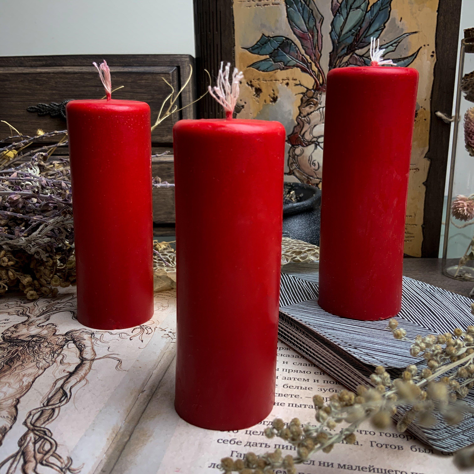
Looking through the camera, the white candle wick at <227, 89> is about 28.9 centimetres away.
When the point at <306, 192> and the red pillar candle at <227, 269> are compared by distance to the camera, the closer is the red pillar candle at <227, 269>.
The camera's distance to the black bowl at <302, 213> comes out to 49.4 centimetres.
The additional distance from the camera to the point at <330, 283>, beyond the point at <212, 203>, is 7.5 centimetres.
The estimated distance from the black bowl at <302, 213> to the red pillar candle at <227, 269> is 21.2 centimetres.
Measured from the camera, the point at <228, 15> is 49.8 centimetres away.
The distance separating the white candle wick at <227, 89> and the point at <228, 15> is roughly 22.8 centimetres.
